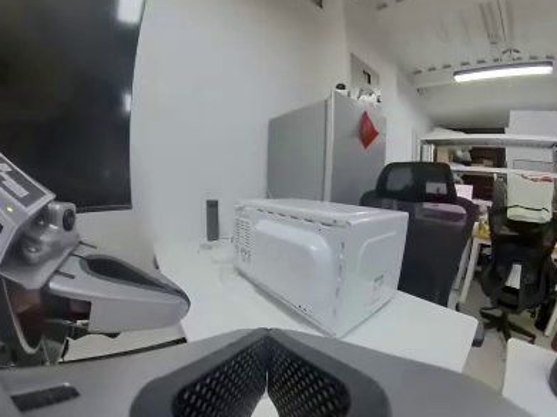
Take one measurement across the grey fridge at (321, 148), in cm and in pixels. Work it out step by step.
Real size ~ 69.0 cm
Edges: (268, 148), (383, 148)
Size in the image = 383 - 268 = 115 px
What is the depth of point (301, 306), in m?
0.470
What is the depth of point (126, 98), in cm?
47.9
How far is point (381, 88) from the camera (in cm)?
171.7
